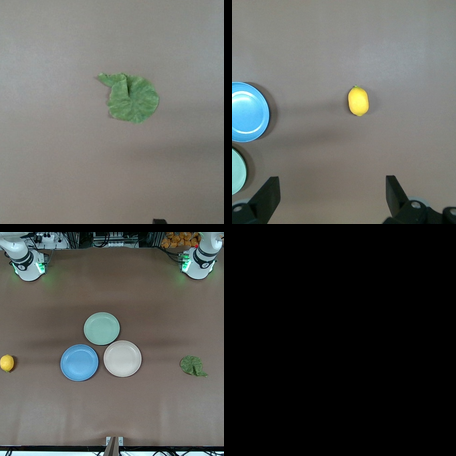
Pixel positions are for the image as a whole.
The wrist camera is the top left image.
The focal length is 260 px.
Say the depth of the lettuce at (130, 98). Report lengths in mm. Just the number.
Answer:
604
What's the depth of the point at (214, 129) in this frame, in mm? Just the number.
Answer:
624
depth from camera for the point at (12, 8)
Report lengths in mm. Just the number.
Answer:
578
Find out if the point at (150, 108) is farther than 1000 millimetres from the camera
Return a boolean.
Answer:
False
